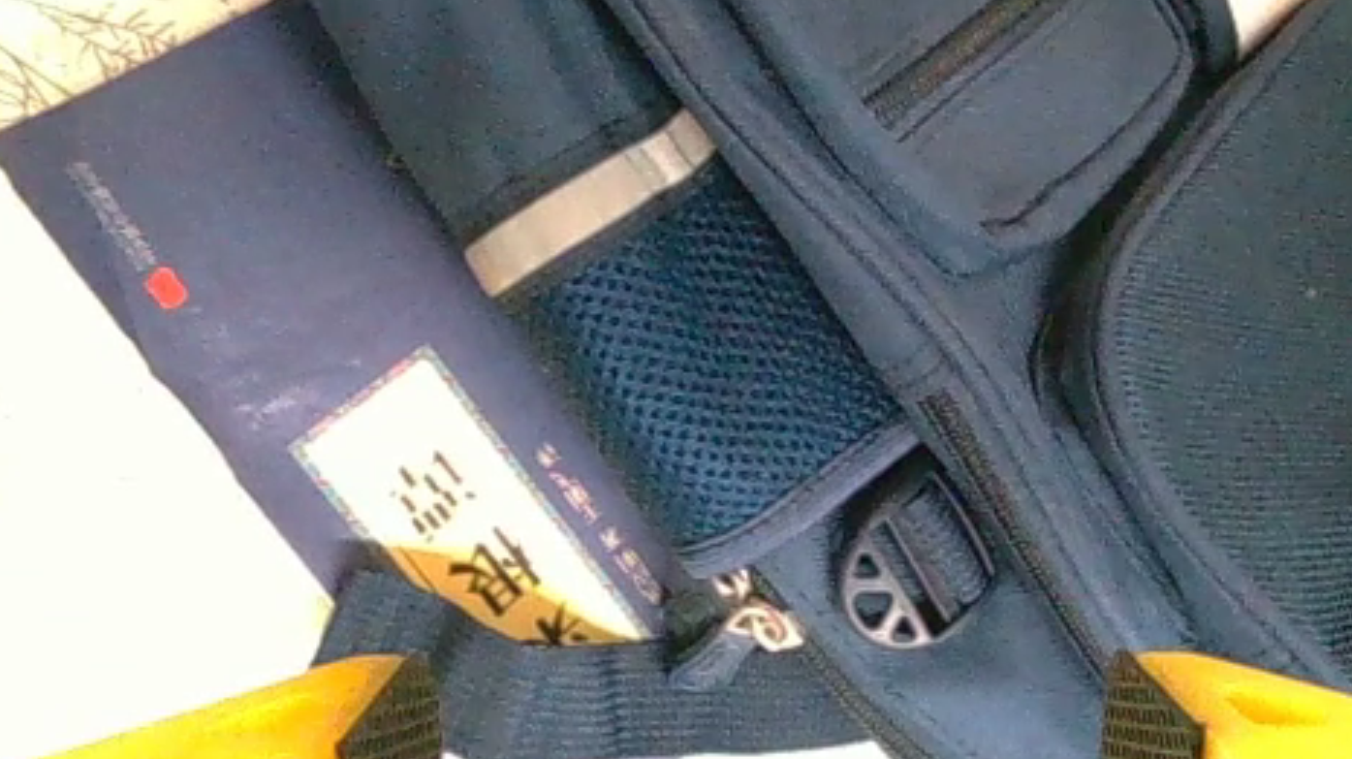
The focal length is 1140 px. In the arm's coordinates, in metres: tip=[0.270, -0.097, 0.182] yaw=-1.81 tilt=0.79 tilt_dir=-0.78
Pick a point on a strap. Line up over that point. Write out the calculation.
Strap: at (524, 705)
Where the gripper would land: (422, 607)
Gap right in the image ~ 0.021 m
Gap up in the image ~ -0.020 m
Image right, in the arm's axes = (cos(yaw), sin(yaw)) = (cos(-1.81), sin(-1.81)) = (-0.237, -0.972)
Image up, in the arm's axes = (-sin(yaw), cos(yaw)) = (0.972, -0.237)
Move = gap right * image right + gap up * image up = 0.021 * (-0.237, -0.972) + (-0.020) * (0.972, -0.237) = (-0.024, -0.016) m
Goal = tip + move = (0.270, -0.097) + (-0.024, -0.016) = (0.246, -0.113) m
Distance to move = sqrt((-0.024)**2 + (-0.016)**2) = 0.029 m
Lined up before moving (within 0.02 m)? 0.029 >= 0.02, so no
